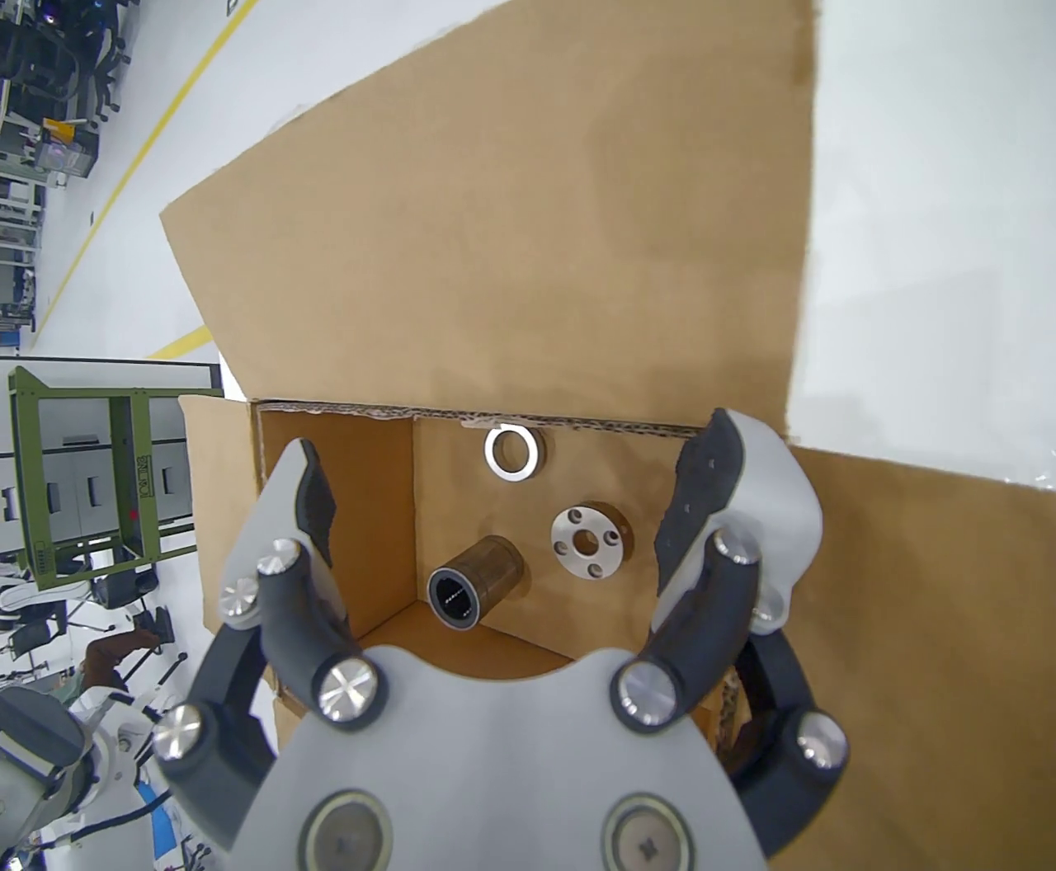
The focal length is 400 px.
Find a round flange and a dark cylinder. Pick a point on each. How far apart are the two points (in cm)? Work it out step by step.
Round flange: at (591, 539), depth ≈ 30.5 cm
Dark cylinder: at (471, 581), depth ≈ 29.4 cm
Offset across the image ≈ 9.7 cm
Depth offset = 30.5 - 29.4 = 1.1 cm
Straight-line distance = sqrt(offset across the image^2 + depth offset^2) = sqrt(9.7^2 + 1.1^2) = 9.8 cm
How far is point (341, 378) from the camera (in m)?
0.182
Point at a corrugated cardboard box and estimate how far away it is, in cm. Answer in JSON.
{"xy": [551, 218], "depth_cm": 11.0}
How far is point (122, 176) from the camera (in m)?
2.539
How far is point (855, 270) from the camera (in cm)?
21.3
